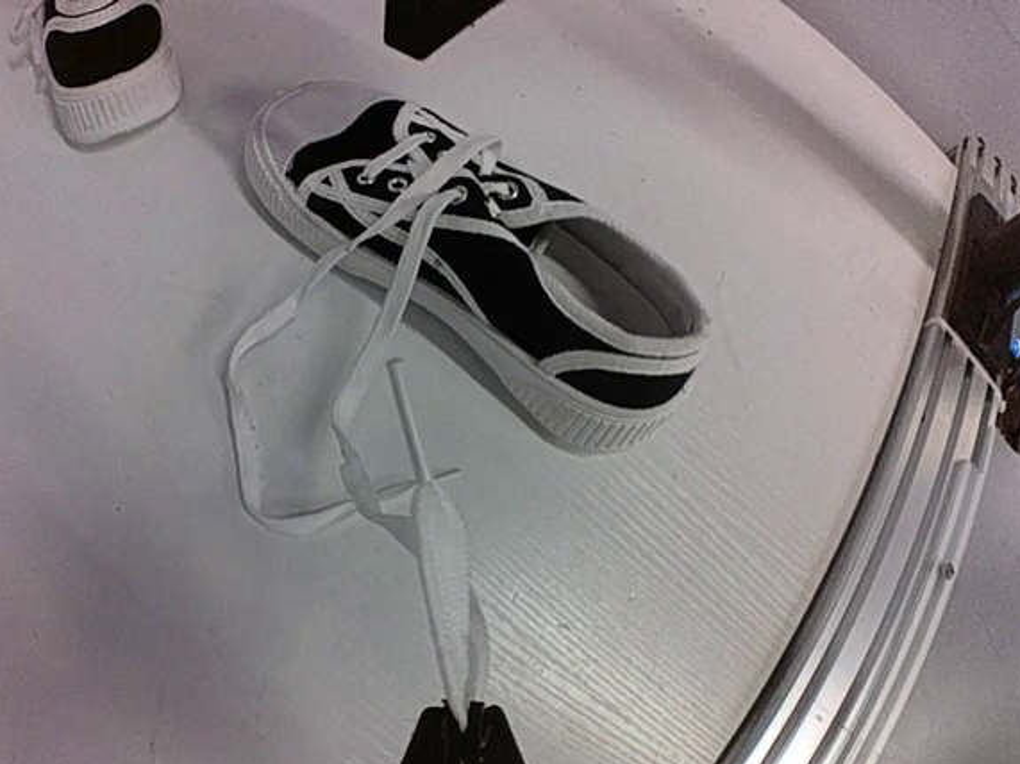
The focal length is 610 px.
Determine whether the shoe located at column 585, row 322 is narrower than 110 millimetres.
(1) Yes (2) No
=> 1
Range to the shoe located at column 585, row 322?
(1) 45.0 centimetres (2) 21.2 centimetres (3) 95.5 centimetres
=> 2
